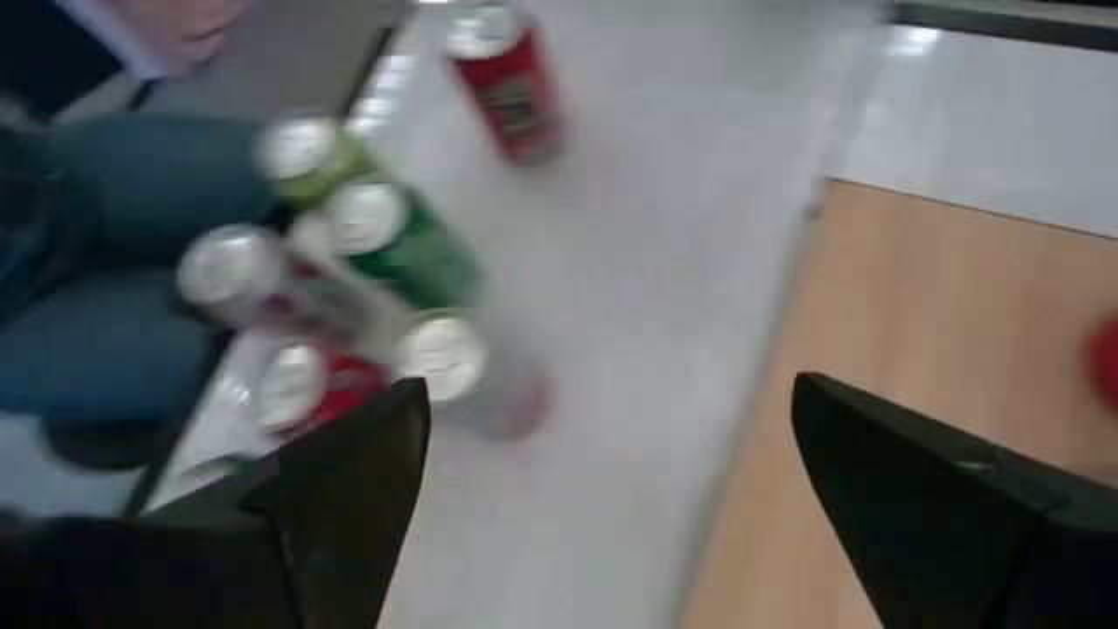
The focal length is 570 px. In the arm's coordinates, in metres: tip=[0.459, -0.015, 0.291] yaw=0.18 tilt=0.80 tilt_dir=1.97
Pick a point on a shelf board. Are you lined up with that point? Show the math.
Shelf board: pixel (945, 315)
Going straight down, the gripper lands at: (670, 517)
Error right in the picture ≈ 0.171 m
Error up in the picture ≈ 0.105 m
Picture right, in the arm's axes = (cos(yaw), sin(yaw)) = (cos(0.18), sin(0.18)) = (0.984, 0.179)
Picture up, in the arm's axes = (-sin(yaw), cos(yaw)) = (-0.179, 0.984)
Move = error right × picture right + error up × picture up = 0.171 × (0.984, 0.179) + 0.105 × (-0.179, 0.984) = (0.149, 0.134) m
New position = tip + move = (0.459, -0.015) + (0.149, 0.134) = (0.608, 0.119) m
Distance to move = √(0.149² + 0.134²) = 0.200 m
Lined up (within 0.02 m)? 0.200 ≥ 0.02, so no
